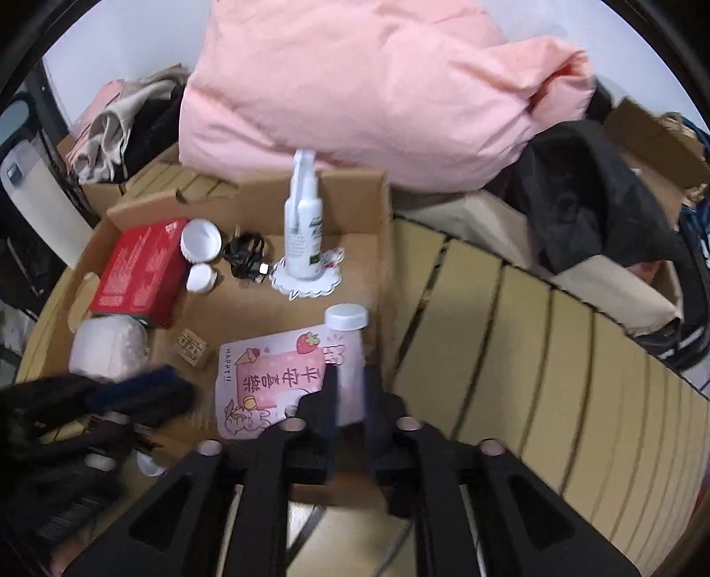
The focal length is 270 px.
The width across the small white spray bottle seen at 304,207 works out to three centimetres.
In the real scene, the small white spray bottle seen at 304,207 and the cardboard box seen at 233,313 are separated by ten centimetres, point to point.
